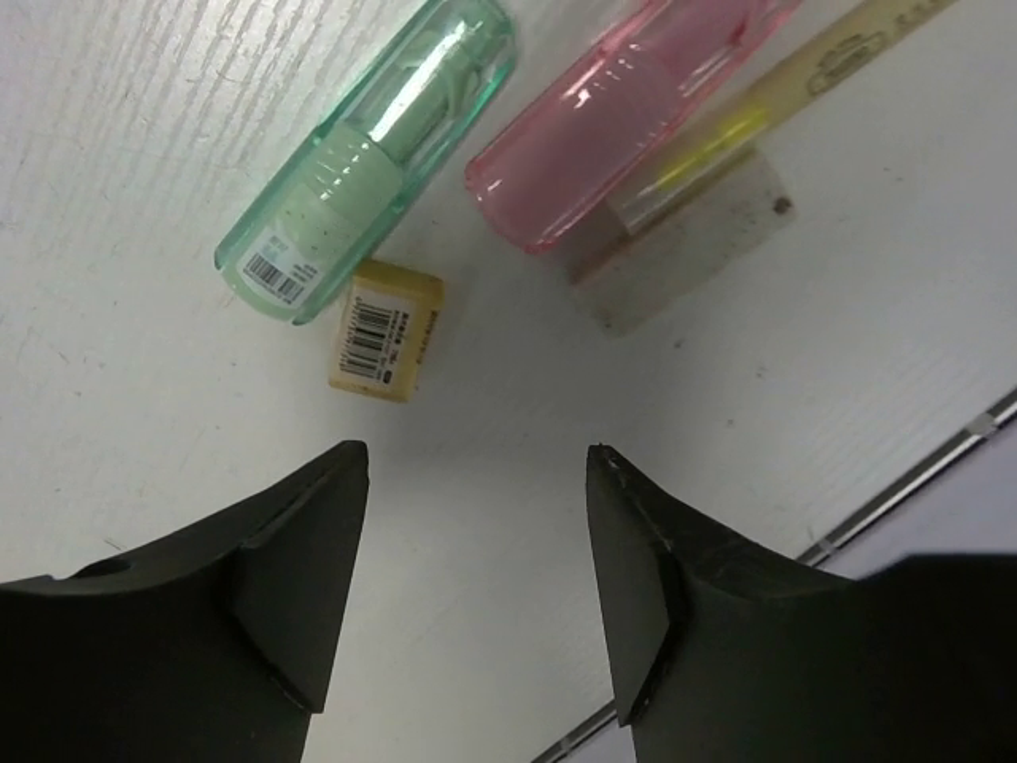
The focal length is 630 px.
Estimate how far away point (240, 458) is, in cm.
18.6
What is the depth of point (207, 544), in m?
0.085
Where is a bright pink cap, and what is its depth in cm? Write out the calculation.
Pixel: (652, 70)
Edges: (589, 52), (668, 137)
Span in the image = √((668 - 589)² + (137 - 52)²) = 116 px
True span ≈ 2.5 cm
Distance = focal length × true span / span in the image = 630 × 2.5 / 116 = 13.6 cm
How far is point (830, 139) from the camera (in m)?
0.149
